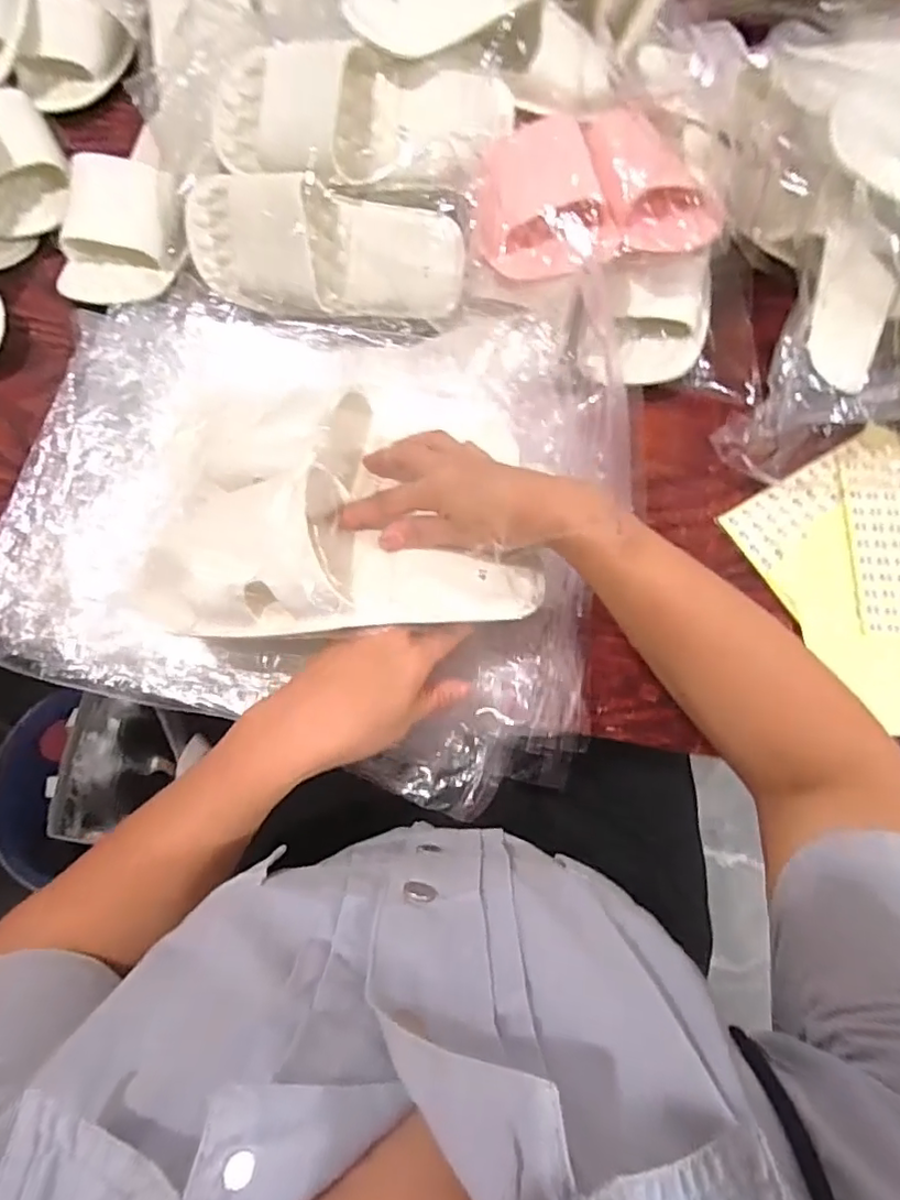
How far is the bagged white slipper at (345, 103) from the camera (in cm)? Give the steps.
Opposite edges: (215, 97), (511, 129)
Physical size parallel to the image plane: about 24.0 cm
Size in pixels = sqrt((511 - 215)^2 + (129 - 97)^2) = 298 px
Focal length: about 620 px
Depth = focal length * physical size / size in pixels = 620 * 24.0 / 298 = 49.9 cm
